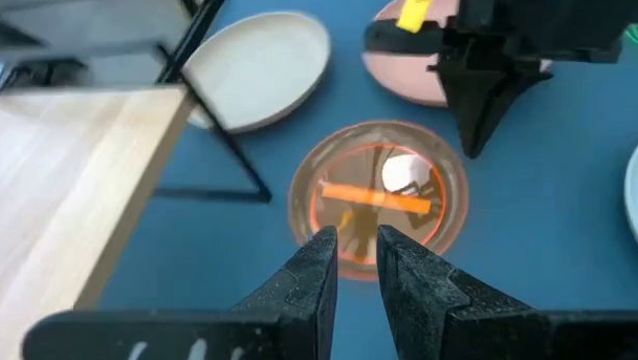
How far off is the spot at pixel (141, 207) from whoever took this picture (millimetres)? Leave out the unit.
195
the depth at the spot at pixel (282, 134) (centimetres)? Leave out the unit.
38.1
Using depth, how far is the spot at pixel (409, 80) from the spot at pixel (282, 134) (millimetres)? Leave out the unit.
150
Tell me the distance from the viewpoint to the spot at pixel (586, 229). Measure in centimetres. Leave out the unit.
24.7
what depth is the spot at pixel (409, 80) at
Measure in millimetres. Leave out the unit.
365
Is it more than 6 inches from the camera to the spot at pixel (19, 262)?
Yes.
